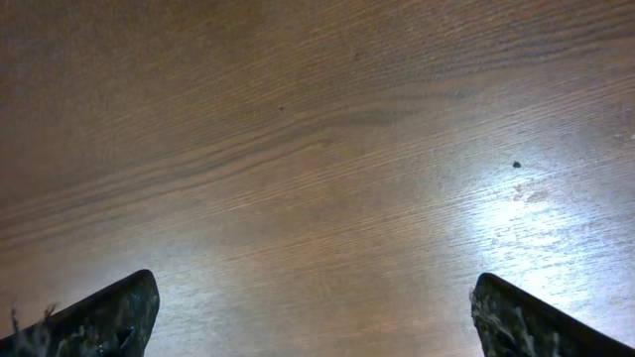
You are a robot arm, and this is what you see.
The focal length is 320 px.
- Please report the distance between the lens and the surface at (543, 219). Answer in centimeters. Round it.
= 24
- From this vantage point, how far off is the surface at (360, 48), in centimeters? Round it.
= 21
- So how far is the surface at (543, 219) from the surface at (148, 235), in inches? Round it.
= 13
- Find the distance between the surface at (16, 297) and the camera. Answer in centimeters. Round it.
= 32
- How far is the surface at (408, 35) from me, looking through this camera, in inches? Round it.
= 8
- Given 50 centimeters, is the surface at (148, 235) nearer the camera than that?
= Yes
